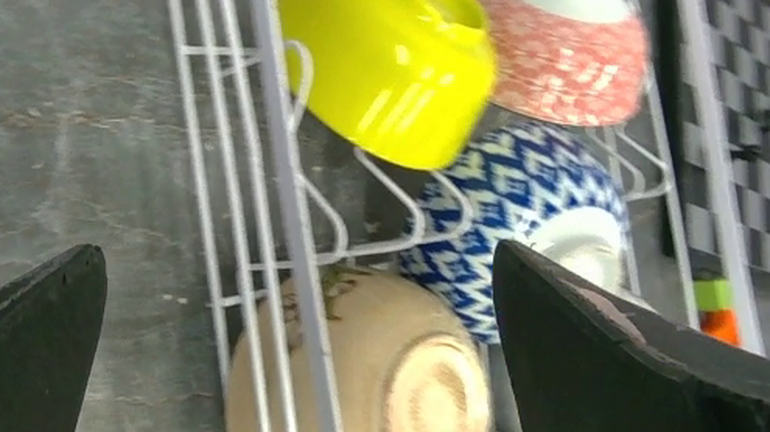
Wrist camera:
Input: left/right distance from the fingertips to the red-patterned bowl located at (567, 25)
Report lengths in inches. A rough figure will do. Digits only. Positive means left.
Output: -5
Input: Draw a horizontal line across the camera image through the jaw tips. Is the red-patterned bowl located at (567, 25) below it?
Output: no
